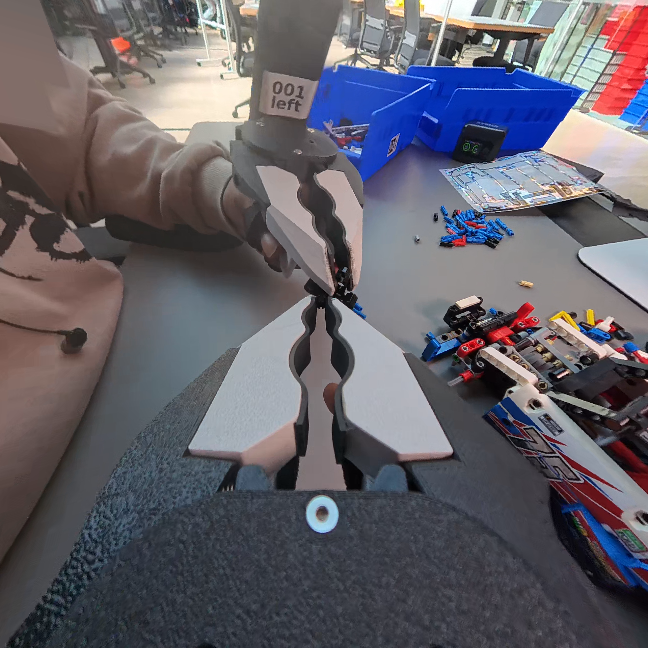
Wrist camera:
From where the picture was taken, point column 378, row 352 is about 9 centimetres away.
The picture puts point column 75, row 439 at a depth of 19 centimetres.
Point column 574, row 477 has a depth from the camera of 15 centimetres.
In this photo, of point column 382, row 1 and point column 209, row 14, the more distant one is point column 209, row 14.
